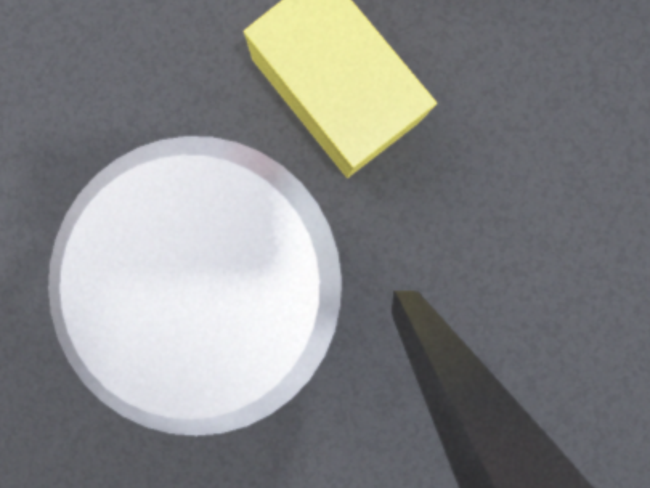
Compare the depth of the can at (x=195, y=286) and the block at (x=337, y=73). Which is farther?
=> The block
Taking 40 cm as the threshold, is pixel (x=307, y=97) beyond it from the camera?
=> No
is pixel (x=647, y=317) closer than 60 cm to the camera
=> Yes
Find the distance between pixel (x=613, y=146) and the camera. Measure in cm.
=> Approx. 23.5 cm
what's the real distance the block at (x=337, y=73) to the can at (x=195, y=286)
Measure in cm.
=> Approx. 12.4 cm
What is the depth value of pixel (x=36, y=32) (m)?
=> Approx. 0.228 m
